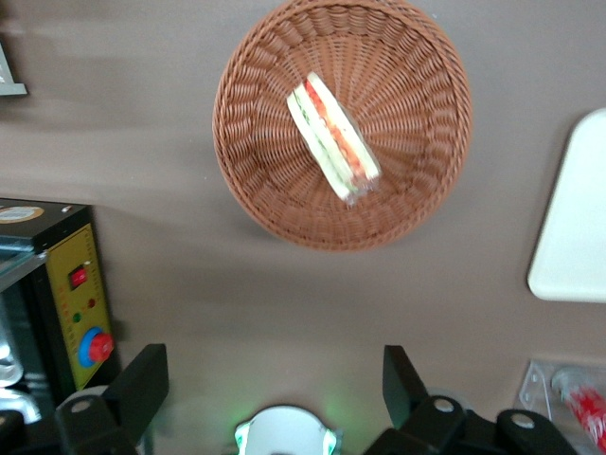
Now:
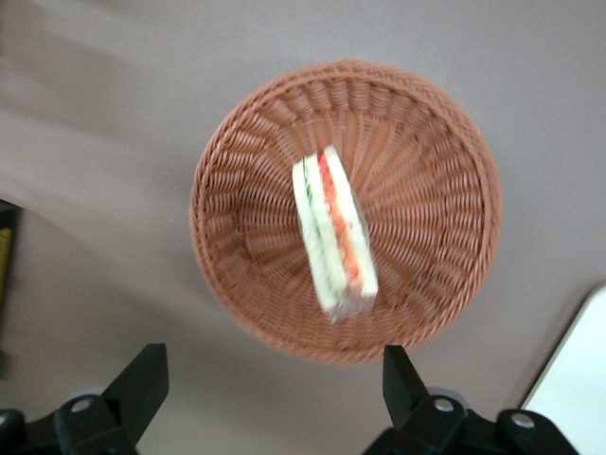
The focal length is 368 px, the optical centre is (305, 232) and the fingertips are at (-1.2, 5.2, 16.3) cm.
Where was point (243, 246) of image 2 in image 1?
[269, 179]
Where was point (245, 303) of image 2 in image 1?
[284, 222]
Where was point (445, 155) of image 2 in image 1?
[409, 47]
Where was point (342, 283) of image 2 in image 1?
[349, 174]
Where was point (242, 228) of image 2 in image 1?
[263, 165]
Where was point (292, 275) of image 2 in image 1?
[314, 191]
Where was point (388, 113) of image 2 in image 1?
[350, 26]
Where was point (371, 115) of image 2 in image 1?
[337, 34]
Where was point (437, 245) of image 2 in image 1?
[426, 127]
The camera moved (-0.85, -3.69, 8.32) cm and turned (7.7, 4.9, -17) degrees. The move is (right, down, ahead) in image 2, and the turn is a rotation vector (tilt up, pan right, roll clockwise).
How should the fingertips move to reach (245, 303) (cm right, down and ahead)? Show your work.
Same point in image 1: (284, 222)
Lens distortion: small
With the camera's turn undone = (284, 222) rotated by (-7.7, -4.9, 17) degrees = (249, 261)
Parallax in y = 261 − 303 = -42 px
Pixels from centre = 261 − 232 = 29 px
Depth = (focal length × move down − pixels from centre × move ahead) ÷ parallax = (368 × (-3.69) − 29 × 8.32) ÷ (-42) = (-1357.92 − 241.28) ÷ (-42) = -1599.2 ÷ (-42) = 38.1 cm
Right of the camera = (x − centre x) × depth ÷ focal length = (245 − 305) × 38.1 ÷ 368 = -6.2 cm
Down from the camera = (y − centre y) × depth ÷ focal length = (303 − 232) × 38.1 ÷ 368 = 7.4 cm
Offset = (right, down, depth) − fingertips = (-6.2, 7.4, 38.1) − (-1.2, 5.2, 16.3) = (-5.0, 2.2, 21.8) cm
Between the fingers? no
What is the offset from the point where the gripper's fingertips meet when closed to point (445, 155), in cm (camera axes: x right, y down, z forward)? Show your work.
Same point in image 1: (409, 47)
Lens distortion: small
With the camera's turn undone = (409, 47) rotated by (-7.7, -4.9, 17) degrees = (410, 139)
Parallax in x = 410 − 445 = -35 px
Pixels from centre = 410 − 305 = 105 px
Depth = (focal length × move right − pixels from centre × move ahead) ÷ parallax = (368 × (-0.85) − 105 × 8.32) ÷ (-35) = (-312.8 − 873.6) ÷ (-35) = -1186.4 ÷ (-35) = 33.9 cm
Right of the camera = (x − centre x) × depth ÷ focal length = (445 − 305) × 33.9 ÷ 368 = 12.9 cm
Down from the camera = (y − centre y) × depth ÷ focal length = (155 − 232) × 33.9 ÷ 368 = -7.1 cm
Offset = (right, down, depth) − fingertips = (12.9, -7.1, 33.9) − (-1.2, 5.2, 16.3) = (14.1, -12.3, 17.6) cm
Between the fingers? no
